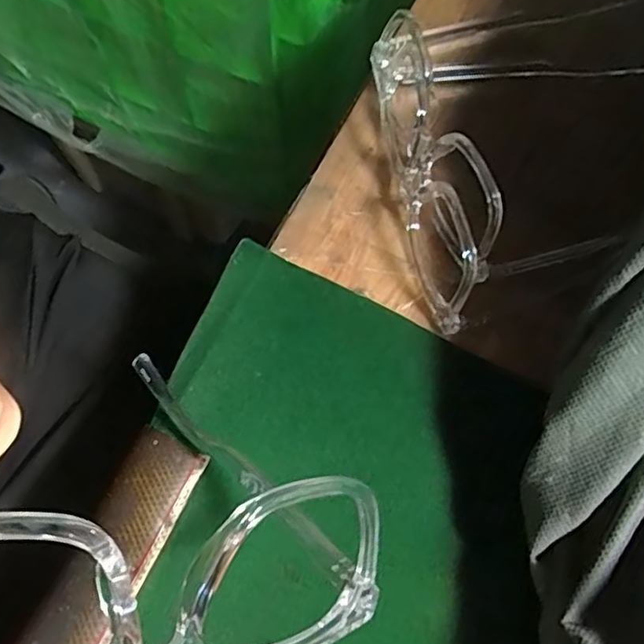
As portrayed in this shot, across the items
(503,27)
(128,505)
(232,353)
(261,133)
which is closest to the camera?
(128,505)

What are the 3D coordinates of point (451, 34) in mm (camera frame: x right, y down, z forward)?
(74, -165, 361)

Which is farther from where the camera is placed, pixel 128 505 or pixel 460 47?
pixel 460 47

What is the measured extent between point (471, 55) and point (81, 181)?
0.896m

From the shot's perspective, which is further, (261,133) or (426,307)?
(261,133)

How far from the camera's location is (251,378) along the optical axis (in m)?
0.291

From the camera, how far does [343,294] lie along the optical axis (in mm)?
309

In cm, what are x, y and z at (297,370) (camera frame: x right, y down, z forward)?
(-1.2, 2.4, 29.4)

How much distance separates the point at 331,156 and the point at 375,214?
42 mm

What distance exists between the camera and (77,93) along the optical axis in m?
0.750

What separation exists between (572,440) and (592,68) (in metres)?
0.229

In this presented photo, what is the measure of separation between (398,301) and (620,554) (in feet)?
0.489

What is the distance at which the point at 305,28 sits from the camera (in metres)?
0.515

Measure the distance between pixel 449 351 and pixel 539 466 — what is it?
85 mm

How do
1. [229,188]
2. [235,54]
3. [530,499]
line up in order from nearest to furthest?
[530,499] < [235,54] < [229,188]

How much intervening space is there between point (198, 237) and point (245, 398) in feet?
2.590

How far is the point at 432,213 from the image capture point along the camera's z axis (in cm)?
32.4

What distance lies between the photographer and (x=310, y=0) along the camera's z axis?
0.484 metres

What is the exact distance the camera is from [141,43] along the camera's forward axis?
2.020ft

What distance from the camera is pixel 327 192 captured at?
1.078ft

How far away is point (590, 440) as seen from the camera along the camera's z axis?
225mm

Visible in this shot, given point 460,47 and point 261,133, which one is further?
point 261,133

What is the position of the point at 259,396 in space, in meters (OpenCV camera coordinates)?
(-0.030, 0.036, 0.289)
